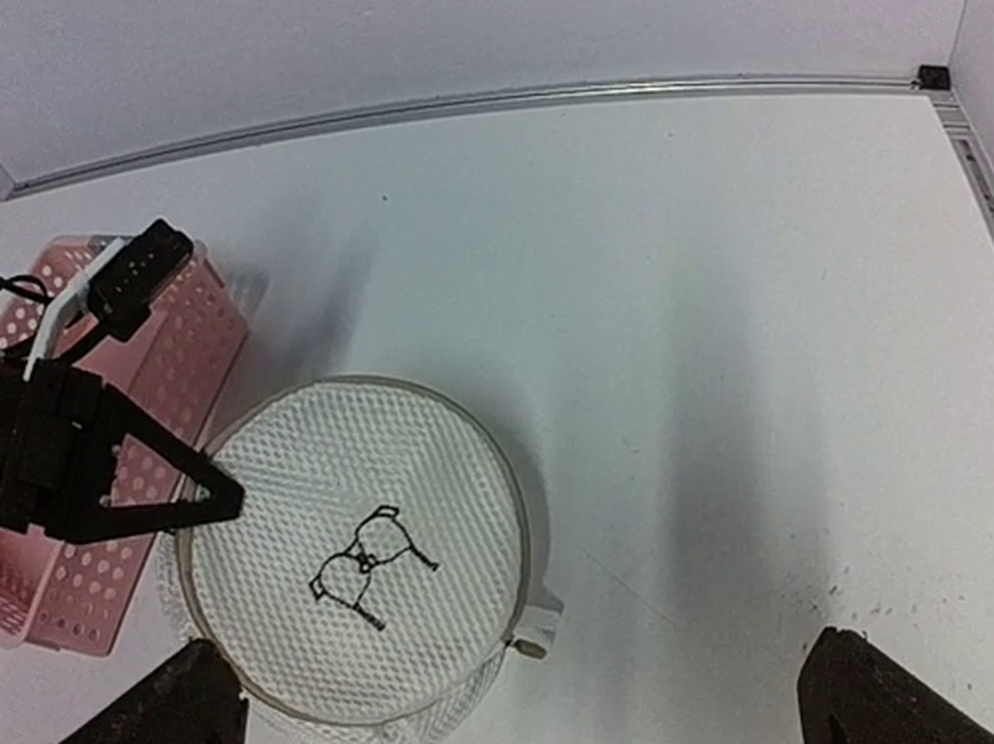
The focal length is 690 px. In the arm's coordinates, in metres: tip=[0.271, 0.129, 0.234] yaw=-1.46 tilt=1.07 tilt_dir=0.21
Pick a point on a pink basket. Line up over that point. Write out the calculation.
Pink basket: at (40, 589)
Going straight down, the gripper lands at: (622, 733)
Error right in the image: about -0.317 m
Error up in the image: about 0.051 m
Image right, in the arm's axes = (cos(yaw), sin(yaw)) = (cos(-1.46), sin(-1.46)) = (0.111, -0.994)
Image up, in the arm's axes = (-sin(yaw), cos(yaw)) = (0.994, 0.111)
Move = error right * image right + error up * image up = -0.317 * (0.111, -0.994) + 0.051 * (0.994, 0.111) = (0.016, 0.321) m
New position = tip + move = (0.271, 0.129) + (0.016, 0.321) = (0.287, 0.450) m
Length of the move = sqrt(0.016^2 + 0.321^2) = 0.321 m
Already lined up (within 0.02 m)? 0.321 >= 0.02, so no
